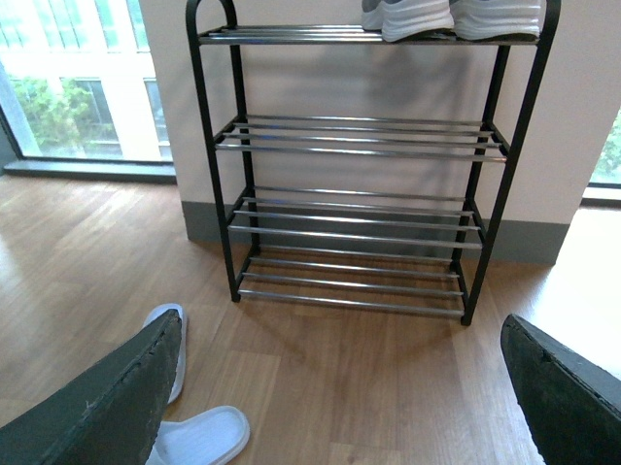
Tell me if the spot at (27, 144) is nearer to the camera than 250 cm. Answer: yes
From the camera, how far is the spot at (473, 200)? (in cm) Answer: 83.4 cm
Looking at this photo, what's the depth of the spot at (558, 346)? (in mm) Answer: 82 mm
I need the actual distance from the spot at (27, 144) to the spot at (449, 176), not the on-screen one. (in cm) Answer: 157.6 cm
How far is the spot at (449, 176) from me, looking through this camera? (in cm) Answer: 84.9 cm
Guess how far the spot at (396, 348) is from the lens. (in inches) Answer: 29.6 in
